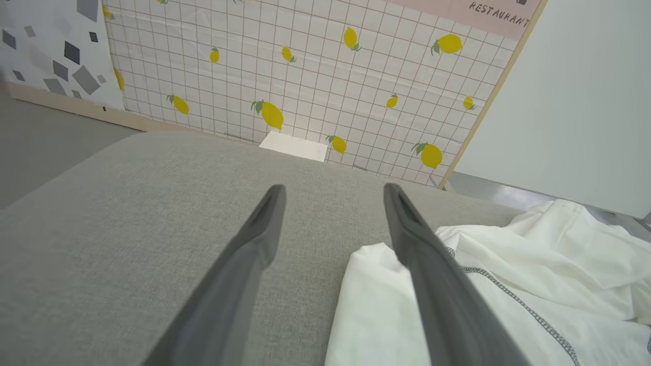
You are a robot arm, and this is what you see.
Input: What distance separates the lemon-patterned panel near <305, 75> from the camera, in centimetres? Answer in JSON.
Output: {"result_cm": 78.6}
Input: distance from camera to the spot at pixel <152, 67>, in centimetres? Answer in JSON.
Output: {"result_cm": 82.9}
